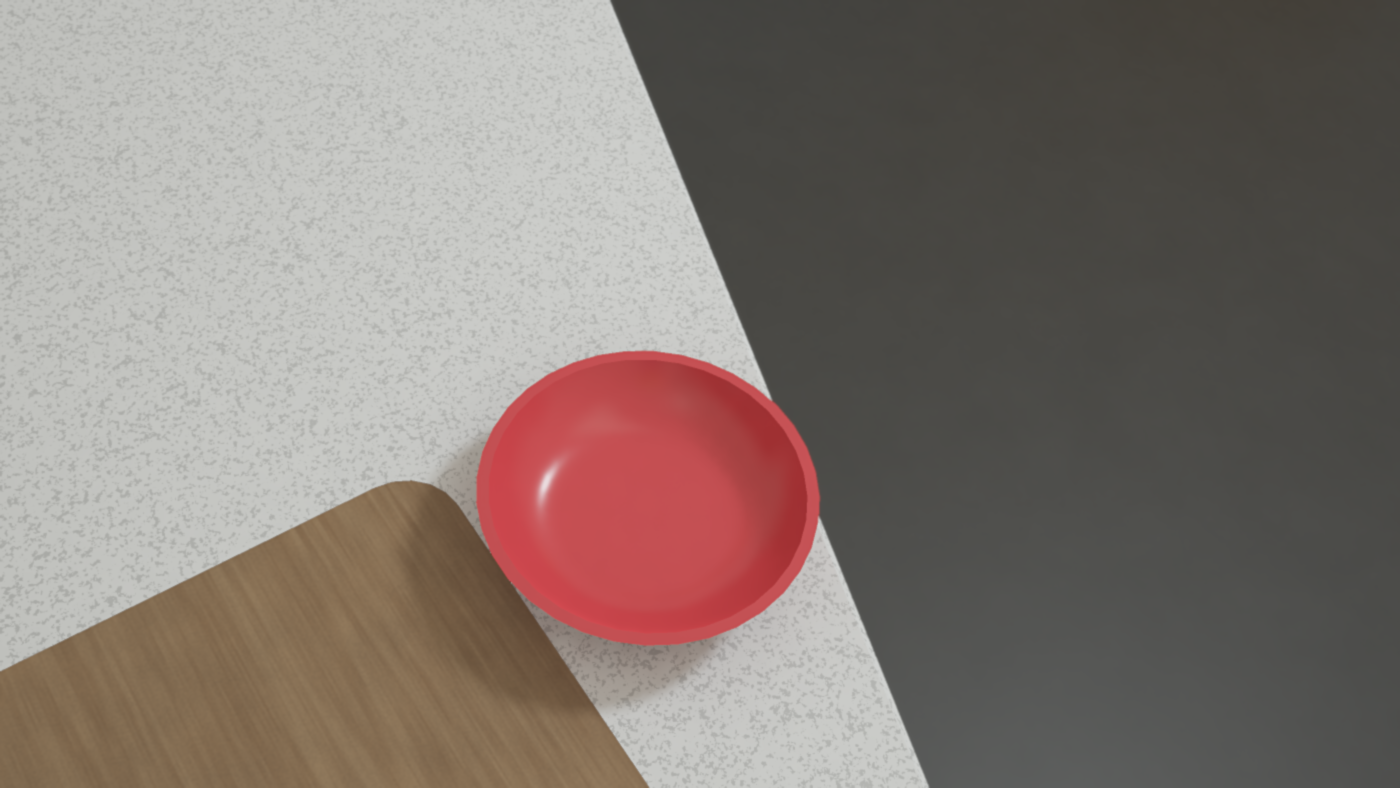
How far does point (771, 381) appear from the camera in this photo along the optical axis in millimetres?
1195

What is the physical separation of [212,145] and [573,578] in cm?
18.4

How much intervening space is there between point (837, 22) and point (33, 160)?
122.4 cm

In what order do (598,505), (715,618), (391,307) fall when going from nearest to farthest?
(715,618), (598,505), (391,307)

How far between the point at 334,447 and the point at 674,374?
9.0 cm

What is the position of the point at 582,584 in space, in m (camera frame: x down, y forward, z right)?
(0.047, 0.322, -0.029)

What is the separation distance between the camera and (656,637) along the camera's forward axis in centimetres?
30.1

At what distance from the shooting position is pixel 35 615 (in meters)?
0.307

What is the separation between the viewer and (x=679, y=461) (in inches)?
13.63

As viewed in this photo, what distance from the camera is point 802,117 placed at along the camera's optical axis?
1405 millimetres

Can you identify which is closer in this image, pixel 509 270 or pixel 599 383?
pixel 599 383

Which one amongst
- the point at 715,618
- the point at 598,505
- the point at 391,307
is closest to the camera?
the point at 715,618

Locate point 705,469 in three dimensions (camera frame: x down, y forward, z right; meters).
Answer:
(0.020, 0.346, 0.001)

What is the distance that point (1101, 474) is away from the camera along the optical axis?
1.175 meters

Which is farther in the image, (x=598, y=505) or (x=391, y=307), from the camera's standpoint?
(x=391, y=307)

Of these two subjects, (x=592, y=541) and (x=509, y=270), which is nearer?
(x=592, y=541)

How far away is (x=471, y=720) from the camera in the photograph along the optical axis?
0.995 feet

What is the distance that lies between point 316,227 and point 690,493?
13.9 cm

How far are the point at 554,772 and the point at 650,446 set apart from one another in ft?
0.294

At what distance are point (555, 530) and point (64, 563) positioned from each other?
0.117 metres

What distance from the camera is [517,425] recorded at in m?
0.333

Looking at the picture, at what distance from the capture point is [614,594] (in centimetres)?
32.1

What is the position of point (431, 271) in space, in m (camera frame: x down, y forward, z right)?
(-0.035, 0.380, -0.077)
